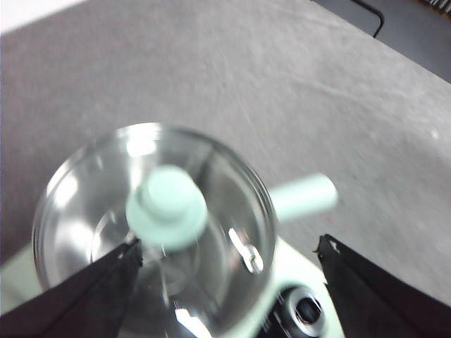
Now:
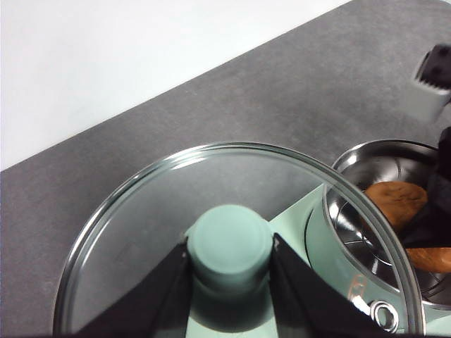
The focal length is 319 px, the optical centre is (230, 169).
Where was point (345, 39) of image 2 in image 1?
[161, 11]
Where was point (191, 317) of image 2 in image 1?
moved
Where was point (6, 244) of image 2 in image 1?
out of view
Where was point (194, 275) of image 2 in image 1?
on the gripper
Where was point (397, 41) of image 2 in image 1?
[216, 15]
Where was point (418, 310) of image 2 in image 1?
moved
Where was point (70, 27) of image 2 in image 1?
out of view
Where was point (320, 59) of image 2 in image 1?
[130, 33]
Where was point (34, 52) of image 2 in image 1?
out of view
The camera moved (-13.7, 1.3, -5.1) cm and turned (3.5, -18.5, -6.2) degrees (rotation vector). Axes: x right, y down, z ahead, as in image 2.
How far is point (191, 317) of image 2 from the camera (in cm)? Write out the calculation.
In image 1: it moved, so can't triangulate
Estimated depth ≈ 11.7 cm
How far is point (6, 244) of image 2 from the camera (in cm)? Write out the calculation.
In image 1: out of view, so can't triangulate
Estimated depth ≈ 39.8 cm
